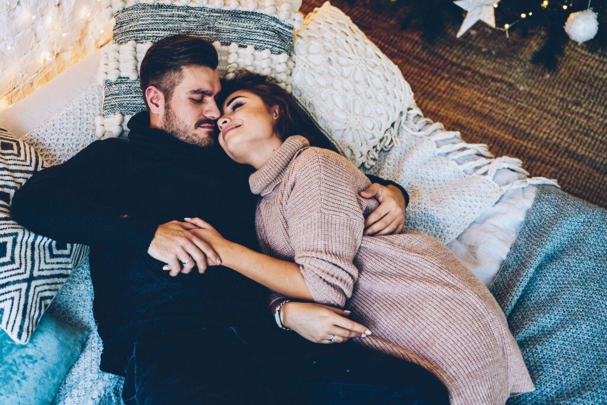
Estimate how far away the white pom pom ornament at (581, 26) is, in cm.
173.5
